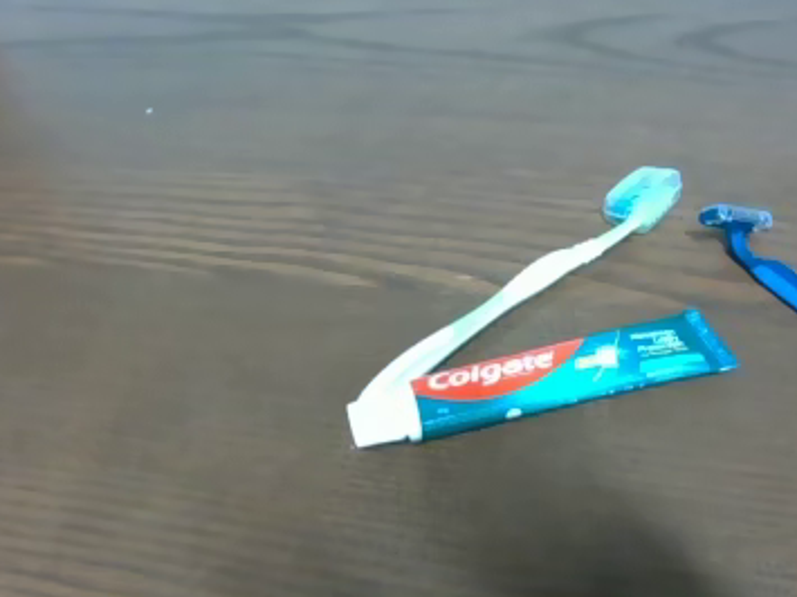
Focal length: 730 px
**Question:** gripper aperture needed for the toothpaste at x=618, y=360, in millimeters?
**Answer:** Somewhere near 22 mm.

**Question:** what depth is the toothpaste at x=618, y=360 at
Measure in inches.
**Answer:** About 10.6 in from the camera.

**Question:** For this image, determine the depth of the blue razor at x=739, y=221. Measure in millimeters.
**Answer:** 324 mm or so.

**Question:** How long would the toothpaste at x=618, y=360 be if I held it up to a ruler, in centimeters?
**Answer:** My estimate is 14.4 cm.

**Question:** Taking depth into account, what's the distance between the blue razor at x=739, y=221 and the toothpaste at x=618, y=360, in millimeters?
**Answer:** Around 106 mm, point to point.

